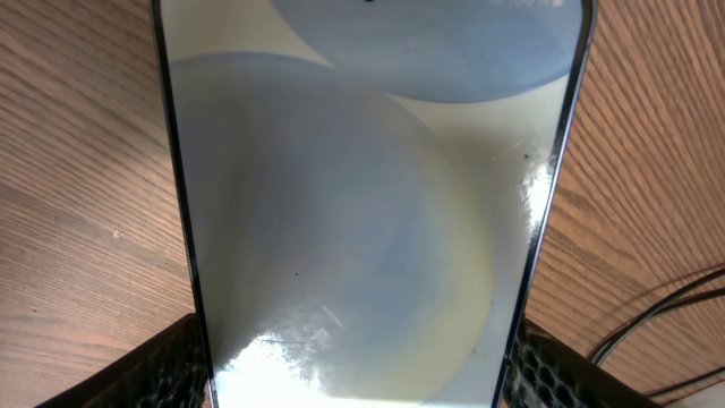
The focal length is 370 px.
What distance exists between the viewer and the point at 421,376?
0.291 feet

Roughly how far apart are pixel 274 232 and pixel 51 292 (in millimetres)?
230

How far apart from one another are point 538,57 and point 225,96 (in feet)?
0.180

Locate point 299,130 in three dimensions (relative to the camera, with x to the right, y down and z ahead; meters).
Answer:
(-0.012, -0.014, 0.068)

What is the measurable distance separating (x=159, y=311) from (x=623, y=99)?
0.297 metres

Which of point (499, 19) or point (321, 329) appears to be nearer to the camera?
point (499, 19)

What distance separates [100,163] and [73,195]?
27mm

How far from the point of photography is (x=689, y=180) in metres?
0.219

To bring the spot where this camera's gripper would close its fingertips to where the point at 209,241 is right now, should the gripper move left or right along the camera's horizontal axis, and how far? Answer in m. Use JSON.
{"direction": "left", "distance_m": 0.031}

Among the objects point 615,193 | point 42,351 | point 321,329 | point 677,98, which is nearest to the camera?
point 321,329

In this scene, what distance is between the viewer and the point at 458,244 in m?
0.076

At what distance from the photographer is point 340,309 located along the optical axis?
0.082 m

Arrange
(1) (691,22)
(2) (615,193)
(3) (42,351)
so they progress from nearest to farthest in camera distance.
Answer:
(1) (691,22), (2) (615,193), (3) (42,351)

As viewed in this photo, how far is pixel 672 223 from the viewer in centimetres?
24.0

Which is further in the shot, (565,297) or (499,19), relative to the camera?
(565,297)

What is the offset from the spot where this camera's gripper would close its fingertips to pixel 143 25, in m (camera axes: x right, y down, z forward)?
(-0.086, -0.104, 0.048)

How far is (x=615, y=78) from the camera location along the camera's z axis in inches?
6.94

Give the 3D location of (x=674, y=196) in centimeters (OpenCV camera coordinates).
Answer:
(19.3, -0.5, 22.5)

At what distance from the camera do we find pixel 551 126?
67mm

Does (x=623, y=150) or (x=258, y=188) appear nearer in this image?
(x=258, y=188)

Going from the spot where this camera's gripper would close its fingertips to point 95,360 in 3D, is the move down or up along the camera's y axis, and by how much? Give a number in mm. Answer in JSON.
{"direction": "down", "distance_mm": 80}

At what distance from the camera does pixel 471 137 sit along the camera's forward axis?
68mm

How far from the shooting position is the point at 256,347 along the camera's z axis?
0.086 m

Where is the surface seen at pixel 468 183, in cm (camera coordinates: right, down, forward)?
(2.0, -0.4, 7.1)

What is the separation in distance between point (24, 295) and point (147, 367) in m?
0.226

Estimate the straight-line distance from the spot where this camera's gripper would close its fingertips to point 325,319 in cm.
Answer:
1.6

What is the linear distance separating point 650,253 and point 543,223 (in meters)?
0.247
